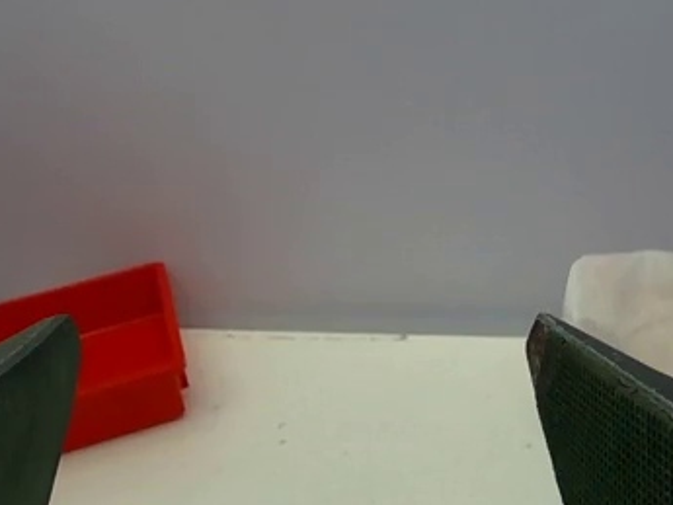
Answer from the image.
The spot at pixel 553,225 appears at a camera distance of 88.7 cm.
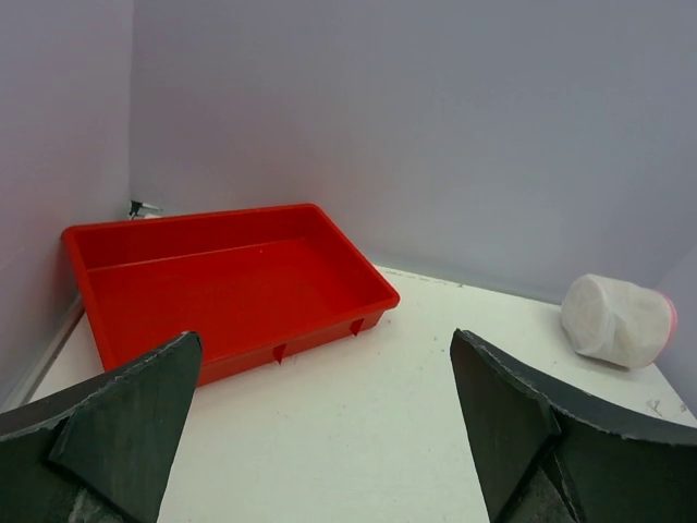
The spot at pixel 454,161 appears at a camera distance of 81.2 cm.
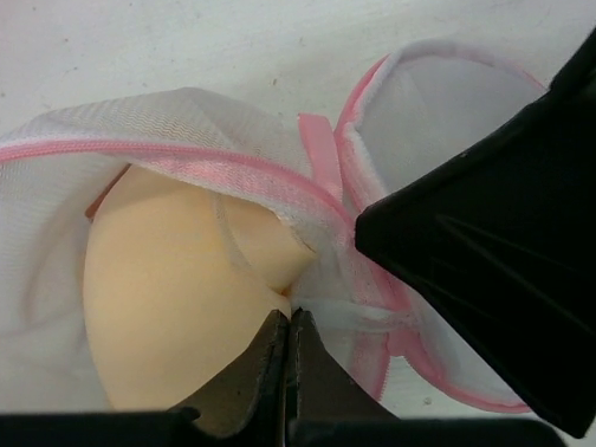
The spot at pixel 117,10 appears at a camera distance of 28.0 cm.
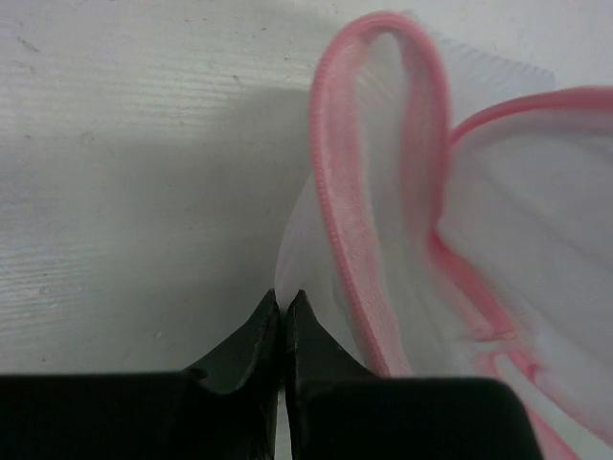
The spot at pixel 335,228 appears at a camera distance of 16.2 cm.
